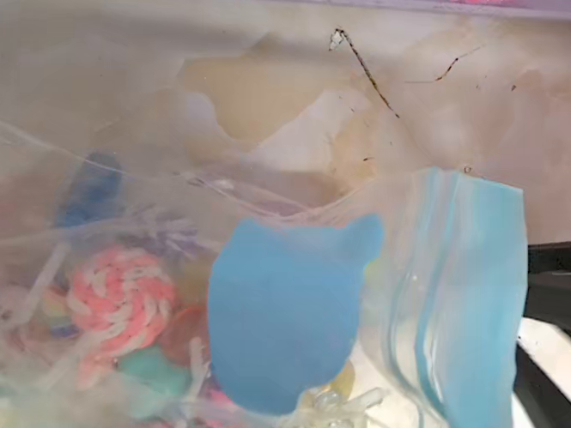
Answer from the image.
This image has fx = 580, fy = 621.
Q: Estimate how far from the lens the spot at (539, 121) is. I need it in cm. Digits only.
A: 21.2
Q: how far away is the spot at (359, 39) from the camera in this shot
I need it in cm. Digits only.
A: 19.6
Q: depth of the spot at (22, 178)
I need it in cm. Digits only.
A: 18.0
